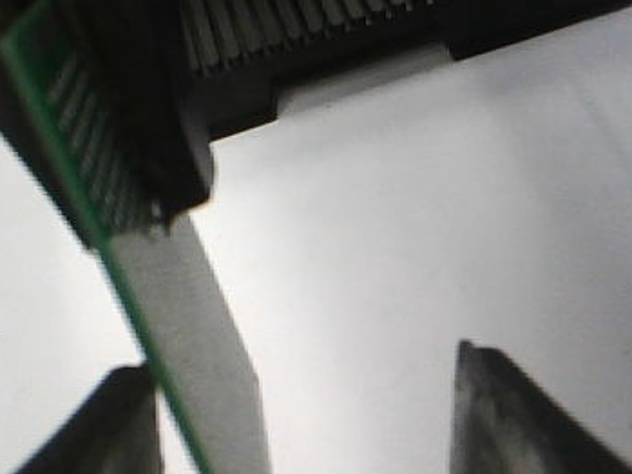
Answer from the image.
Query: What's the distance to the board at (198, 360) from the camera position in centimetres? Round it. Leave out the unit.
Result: 11
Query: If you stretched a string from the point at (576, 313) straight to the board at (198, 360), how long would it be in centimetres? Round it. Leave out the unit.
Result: 25
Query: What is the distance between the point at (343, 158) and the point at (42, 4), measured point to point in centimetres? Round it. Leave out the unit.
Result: 30
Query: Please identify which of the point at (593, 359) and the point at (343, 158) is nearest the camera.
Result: point at (593, 359)
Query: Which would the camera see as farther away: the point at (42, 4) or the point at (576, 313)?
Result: point at (576, 313)
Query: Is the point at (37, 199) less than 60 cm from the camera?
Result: yes
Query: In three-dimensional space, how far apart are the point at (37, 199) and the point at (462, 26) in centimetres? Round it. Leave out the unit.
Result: 20
